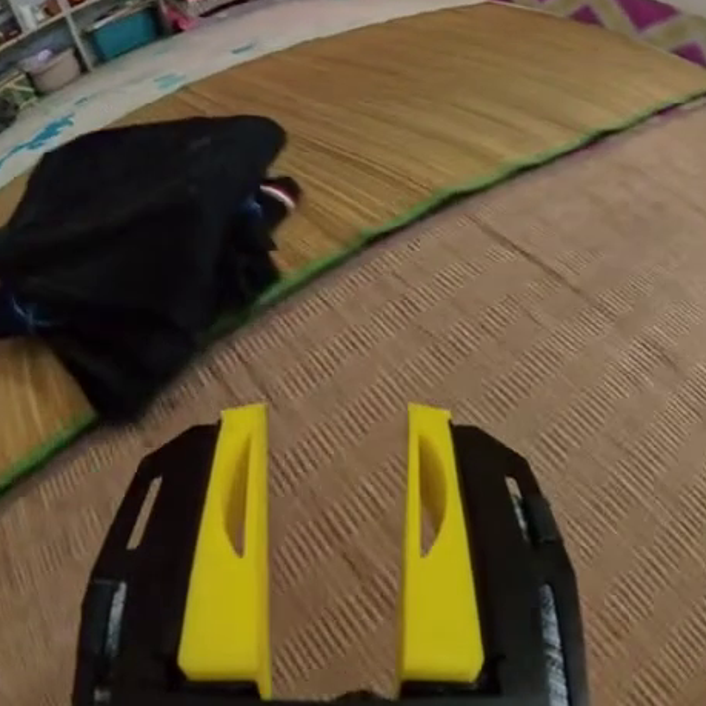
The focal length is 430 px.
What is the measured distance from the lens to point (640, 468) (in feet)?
0.893

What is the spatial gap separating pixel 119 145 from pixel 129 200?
0.153 m

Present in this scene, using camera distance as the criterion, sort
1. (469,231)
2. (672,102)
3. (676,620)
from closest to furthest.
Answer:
1. (676,620)
2. (469,231)
3. (672,102)

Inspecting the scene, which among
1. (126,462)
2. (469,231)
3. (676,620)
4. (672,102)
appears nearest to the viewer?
(676,620)

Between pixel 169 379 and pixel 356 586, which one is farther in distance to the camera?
pixel 169 379

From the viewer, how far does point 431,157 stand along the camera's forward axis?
550 millimetres

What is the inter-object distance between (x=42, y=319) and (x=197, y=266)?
0.180 meters

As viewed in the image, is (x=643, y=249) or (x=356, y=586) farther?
(x=643, y=249)

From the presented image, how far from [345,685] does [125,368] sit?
1.022 feet

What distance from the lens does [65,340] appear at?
0.374 metres

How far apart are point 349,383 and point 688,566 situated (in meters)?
0.290

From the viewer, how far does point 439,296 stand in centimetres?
39.2

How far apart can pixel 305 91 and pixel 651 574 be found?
0.929m

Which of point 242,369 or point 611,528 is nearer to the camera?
point 611,528

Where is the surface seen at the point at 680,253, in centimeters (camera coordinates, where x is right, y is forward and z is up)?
(37.0, 41.0, 12.4)

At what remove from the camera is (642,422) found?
0.966ft

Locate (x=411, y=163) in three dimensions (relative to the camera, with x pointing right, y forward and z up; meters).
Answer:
(0.077, 0.543, 0.249)

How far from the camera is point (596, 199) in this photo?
473 mm

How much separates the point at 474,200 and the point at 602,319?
0.671 feet

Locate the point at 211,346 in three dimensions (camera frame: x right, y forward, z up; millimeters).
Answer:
(-130, 386, 7)

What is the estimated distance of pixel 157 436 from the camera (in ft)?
1.087

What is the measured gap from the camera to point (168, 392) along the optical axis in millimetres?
360

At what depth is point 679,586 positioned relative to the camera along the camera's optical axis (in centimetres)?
21.7
